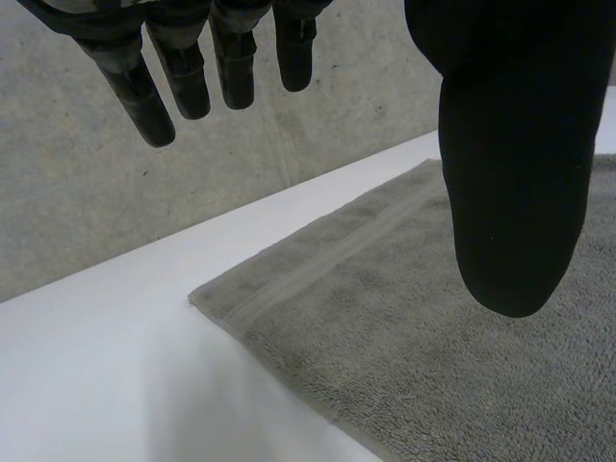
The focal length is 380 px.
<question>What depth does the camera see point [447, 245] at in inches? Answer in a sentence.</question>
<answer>The camera is separated from point [447, 245] by 13.3 in.</answer>
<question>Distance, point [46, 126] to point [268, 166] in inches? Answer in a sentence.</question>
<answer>The straight-line distance between point [46, 126] and point [268, 166] is 12.1 in.</answer>
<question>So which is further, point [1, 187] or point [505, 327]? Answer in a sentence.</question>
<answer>Seen from the camera, of point [1, 187] and point [505, 327] the further one is point [1, 187].</answer>
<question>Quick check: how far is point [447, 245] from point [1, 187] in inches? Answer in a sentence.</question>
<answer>The distance from point [447, 245] to point [1, 187] is 21.2 in.</answer>
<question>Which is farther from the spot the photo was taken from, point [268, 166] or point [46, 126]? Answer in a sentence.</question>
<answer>Of point [268, 166] and point [46, 126], the more distant from the viewpoint is point [268, 166].</answer>
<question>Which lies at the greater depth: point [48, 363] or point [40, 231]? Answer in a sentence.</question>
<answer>Checking point [48, 363] against point [40, 231], the farther from the camera turns out to be point [40, 231].</answer>
